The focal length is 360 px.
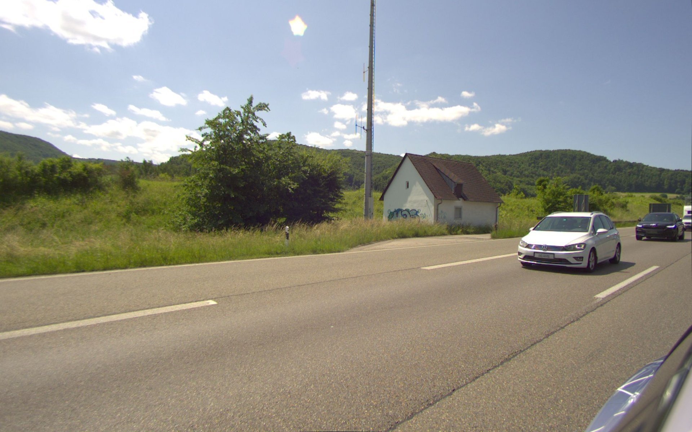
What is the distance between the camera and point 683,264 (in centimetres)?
1030

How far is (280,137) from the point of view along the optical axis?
24.7 m

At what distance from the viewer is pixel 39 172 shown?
2255 centimetres

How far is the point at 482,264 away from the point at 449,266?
1.26 meters

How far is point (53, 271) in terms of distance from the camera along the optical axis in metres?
9.24

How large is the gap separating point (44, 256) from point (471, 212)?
3215cm

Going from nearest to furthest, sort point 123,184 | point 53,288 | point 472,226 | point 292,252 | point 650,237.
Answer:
point 53,288
point 292,252
point 650,237
point 123,184
point 472,226

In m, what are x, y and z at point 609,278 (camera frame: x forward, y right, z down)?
(7.91, 5.92, 1.42)

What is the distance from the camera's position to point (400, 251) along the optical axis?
46.4 ft

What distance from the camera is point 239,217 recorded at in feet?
65.8

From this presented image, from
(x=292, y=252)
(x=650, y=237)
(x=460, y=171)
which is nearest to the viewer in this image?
(x=292, y=252)

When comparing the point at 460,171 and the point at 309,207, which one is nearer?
the point at 309,207

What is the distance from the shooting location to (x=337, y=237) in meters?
16.9

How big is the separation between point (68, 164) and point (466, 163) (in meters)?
35.2

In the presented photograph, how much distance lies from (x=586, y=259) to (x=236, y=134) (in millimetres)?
18401

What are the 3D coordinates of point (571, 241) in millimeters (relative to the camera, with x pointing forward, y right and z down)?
(9143, 5886, 735)

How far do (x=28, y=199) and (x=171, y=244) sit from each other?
596 inches

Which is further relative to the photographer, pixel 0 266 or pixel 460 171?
pixel 460 171

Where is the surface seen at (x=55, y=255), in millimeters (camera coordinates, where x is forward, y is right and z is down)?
(9561, -7636, 1124)

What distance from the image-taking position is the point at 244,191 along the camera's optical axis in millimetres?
22177

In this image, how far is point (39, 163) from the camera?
74.4 ft

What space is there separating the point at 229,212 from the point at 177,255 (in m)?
12.3

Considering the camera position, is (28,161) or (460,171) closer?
(28,161)
